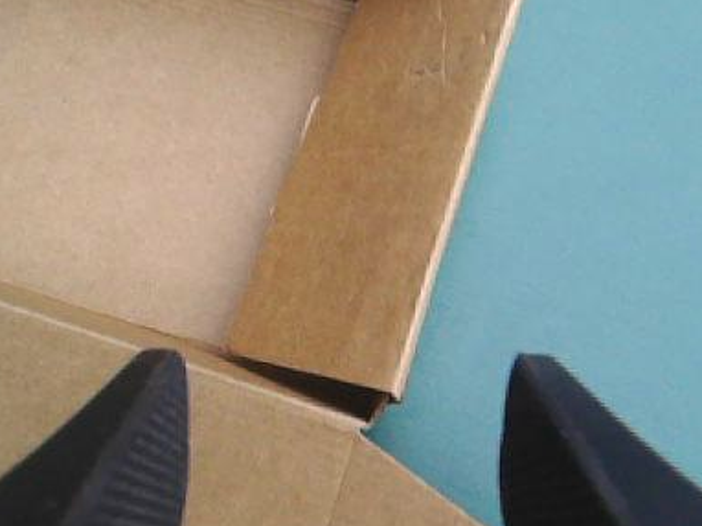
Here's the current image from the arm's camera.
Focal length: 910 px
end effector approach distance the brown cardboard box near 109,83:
30.6 centimeters
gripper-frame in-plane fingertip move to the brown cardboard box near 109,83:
10.7 centimeters left, 3.5 centimeters down
